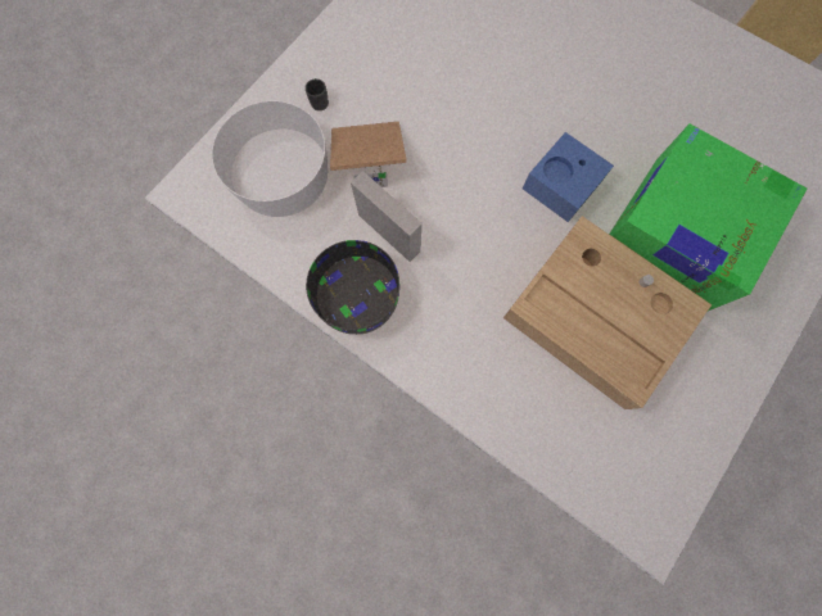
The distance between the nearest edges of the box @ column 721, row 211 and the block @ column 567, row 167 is 51 mm.
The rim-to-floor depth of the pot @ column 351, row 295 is 52 mm.
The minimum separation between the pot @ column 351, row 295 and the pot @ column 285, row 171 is 91 mm.
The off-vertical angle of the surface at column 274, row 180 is 90°.
